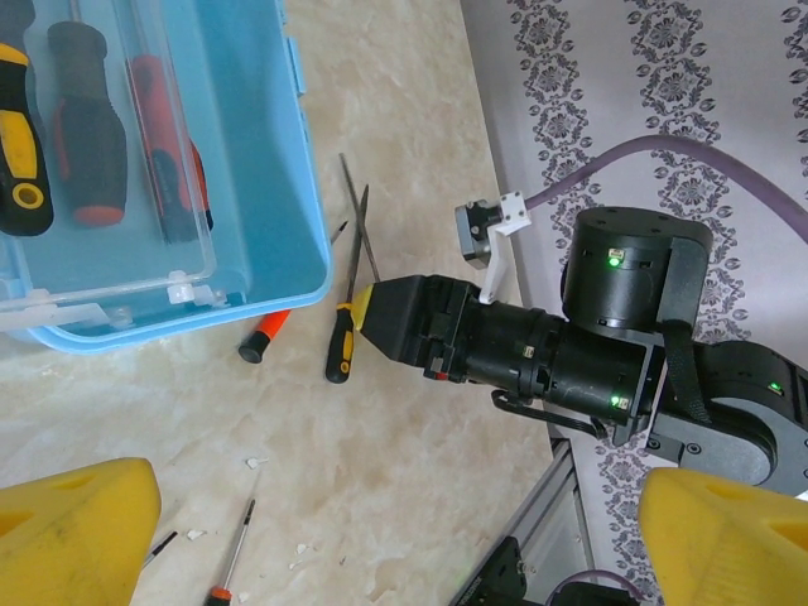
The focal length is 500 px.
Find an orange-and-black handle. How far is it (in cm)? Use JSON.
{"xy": [341, 347], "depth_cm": 36.7}
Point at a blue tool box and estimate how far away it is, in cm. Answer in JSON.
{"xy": [130, 291], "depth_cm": 17.4}
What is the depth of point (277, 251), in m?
0.308
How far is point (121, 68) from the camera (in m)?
0.267
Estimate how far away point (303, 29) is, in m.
0.391
